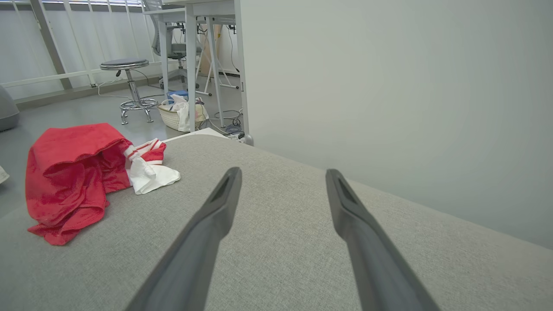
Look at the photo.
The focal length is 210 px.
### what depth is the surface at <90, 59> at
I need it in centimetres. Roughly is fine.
Approx. 235cm

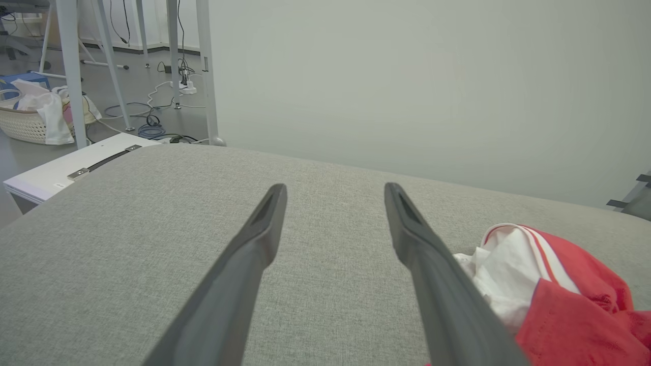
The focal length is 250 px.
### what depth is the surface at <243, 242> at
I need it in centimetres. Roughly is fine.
Approx. 8cm

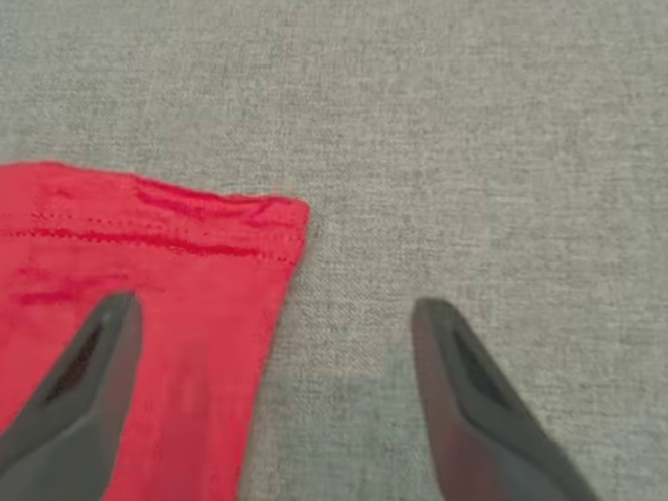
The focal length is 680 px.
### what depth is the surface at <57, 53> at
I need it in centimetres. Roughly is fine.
Approx. 20cm

